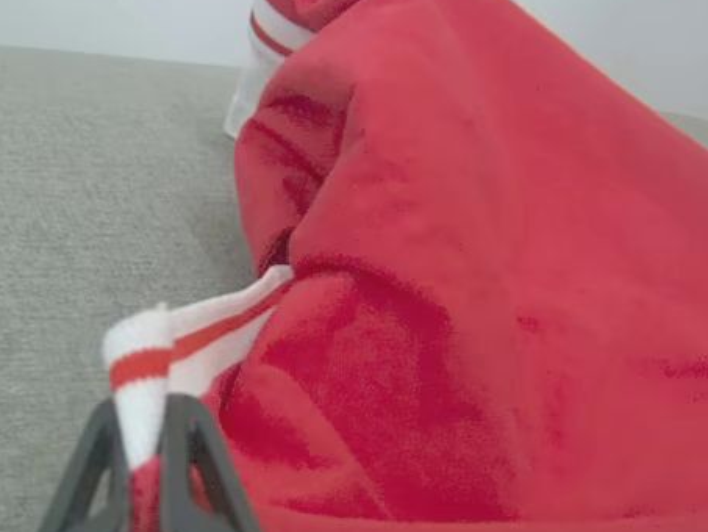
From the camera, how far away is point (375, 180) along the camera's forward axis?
0.574 ft

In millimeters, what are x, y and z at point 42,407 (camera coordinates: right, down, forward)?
(-68, 30, 157)

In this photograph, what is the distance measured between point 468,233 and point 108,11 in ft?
1.44

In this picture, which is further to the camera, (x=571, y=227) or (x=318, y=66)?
(x=571, y=227)

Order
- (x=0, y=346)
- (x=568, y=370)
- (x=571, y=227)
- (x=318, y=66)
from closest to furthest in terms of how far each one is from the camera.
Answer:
1. (x=0, y=346)
2. (x=318, y=66)
3. (x=568, y=370)
4. (x=571, y=227)

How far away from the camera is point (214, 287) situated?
0.713ft

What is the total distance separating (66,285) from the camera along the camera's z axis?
19.3 centimetres

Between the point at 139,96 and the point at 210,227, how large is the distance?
10.7 centimetres

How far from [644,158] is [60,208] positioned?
19.6 centimetres

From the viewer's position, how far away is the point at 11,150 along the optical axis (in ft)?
0.80

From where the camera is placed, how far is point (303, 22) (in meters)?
0.25

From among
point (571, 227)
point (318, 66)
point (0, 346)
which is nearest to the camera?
point (0, 346)

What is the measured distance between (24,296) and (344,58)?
99mm

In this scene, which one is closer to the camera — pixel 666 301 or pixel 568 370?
pixel 568 370

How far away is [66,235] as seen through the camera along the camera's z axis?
212 millimetres

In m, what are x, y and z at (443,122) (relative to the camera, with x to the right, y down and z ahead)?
(0.019, -0.032, 0.195)

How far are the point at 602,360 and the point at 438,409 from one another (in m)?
0.10

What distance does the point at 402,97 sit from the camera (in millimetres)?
192

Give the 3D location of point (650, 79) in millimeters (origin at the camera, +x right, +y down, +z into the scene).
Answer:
(268, -169, 840)

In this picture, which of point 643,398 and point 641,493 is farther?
point 643,398

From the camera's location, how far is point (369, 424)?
15.8 cm

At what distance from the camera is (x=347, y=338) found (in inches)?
6.35

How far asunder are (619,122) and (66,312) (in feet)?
0.65
